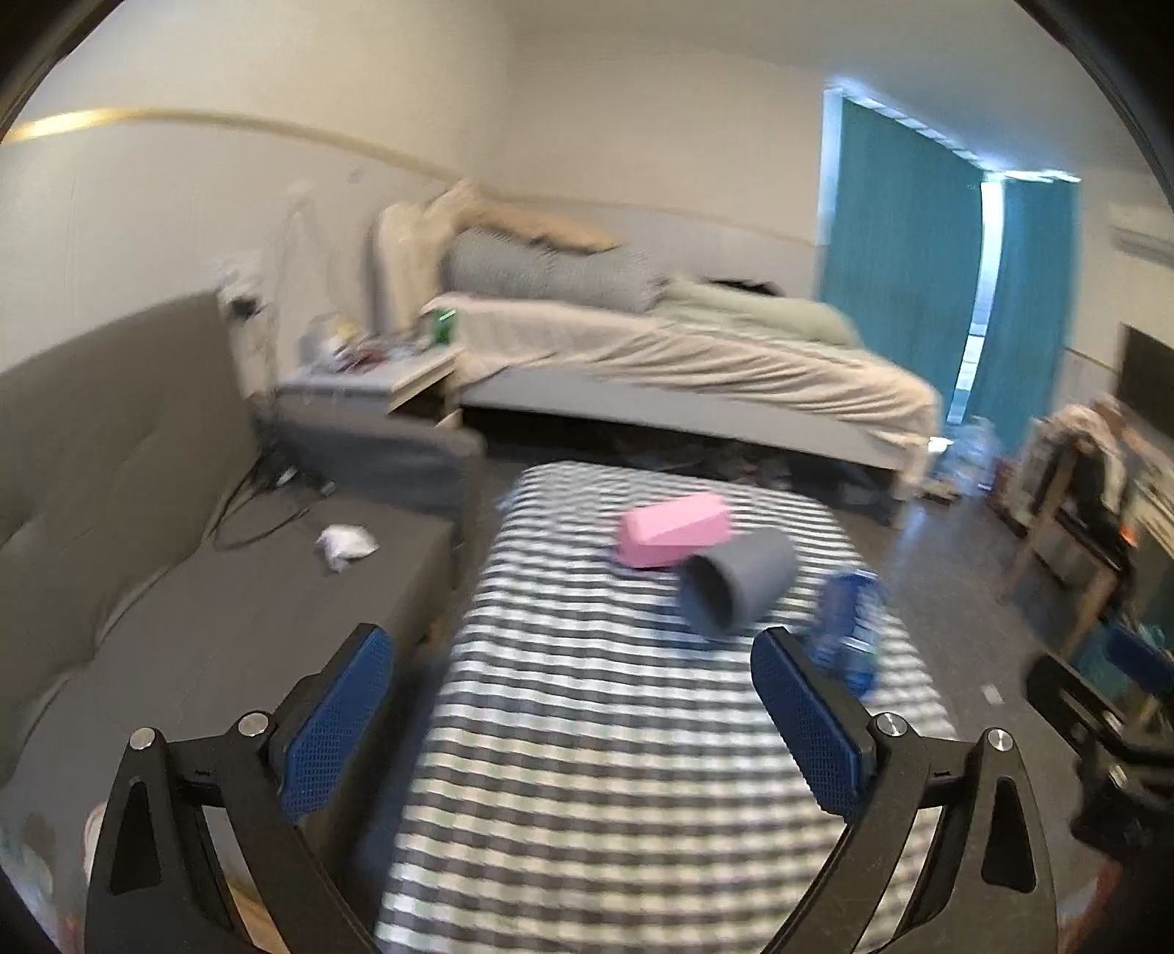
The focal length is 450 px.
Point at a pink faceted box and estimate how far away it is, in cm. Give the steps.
Location: (658, 534)
Endpoints: (617, 545), (729, 518)
Size in the image = sqrt((729 - 617)^2 + (545 - 518)^2) = 115 px
Actual size ≈ 10.6 cm
Depth = focal length * actual size / size in the image = 450 * 10.6 / 115 = 41.5 cm
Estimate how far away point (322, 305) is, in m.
1.12
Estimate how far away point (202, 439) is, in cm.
64.3
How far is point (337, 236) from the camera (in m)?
1.08
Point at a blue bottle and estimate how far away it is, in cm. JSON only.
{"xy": [850, 617], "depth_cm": 27.3}
